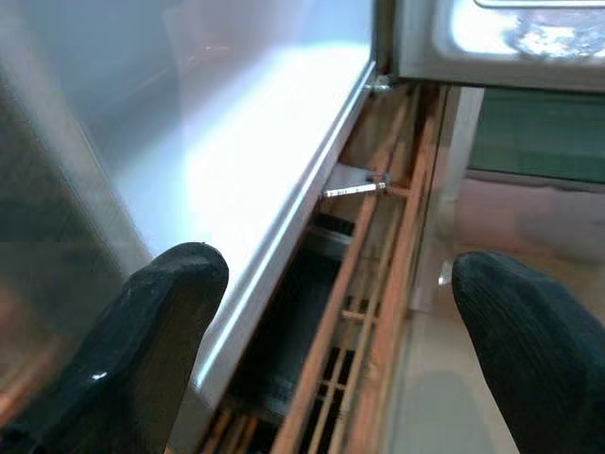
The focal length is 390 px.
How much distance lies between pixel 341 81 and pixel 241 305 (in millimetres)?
285

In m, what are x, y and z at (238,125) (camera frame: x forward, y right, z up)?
(0.326, -0.056, 0.090)

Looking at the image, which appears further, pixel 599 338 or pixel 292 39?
pixel 292 39

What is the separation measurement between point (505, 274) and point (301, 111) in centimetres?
28.8

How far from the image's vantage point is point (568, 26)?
323 mm

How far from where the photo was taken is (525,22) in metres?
0.327

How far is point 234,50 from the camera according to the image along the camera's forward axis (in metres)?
0.439

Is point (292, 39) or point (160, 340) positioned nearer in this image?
point (160, 340)

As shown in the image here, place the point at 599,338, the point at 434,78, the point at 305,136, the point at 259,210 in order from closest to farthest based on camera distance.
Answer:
the point at 599,338 < the point at 259,210 < the point at 305,136 < the point at 434,78

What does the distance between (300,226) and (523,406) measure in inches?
7.15

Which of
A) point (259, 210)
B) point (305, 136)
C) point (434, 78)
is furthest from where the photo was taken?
point (434, 78)

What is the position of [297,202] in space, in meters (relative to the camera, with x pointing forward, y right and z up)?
(0.239, -0.004, 0.017)

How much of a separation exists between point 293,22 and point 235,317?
36.6 centimetres

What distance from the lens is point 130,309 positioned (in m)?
0.066

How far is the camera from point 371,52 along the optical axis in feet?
1.346

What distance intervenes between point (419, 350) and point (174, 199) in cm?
78.4

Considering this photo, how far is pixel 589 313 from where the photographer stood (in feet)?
0.220

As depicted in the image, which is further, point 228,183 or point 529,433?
point 228,183

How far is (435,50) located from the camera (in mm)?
381

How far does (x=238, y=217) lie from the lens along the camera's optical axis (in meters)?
0.230

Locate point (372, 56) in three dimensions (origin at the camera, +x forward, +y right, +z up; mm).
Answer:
(412, 75, 190)

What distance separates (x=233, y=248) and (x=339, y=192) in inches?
5.10

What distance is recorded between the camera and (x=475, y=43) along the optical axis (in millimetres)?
360
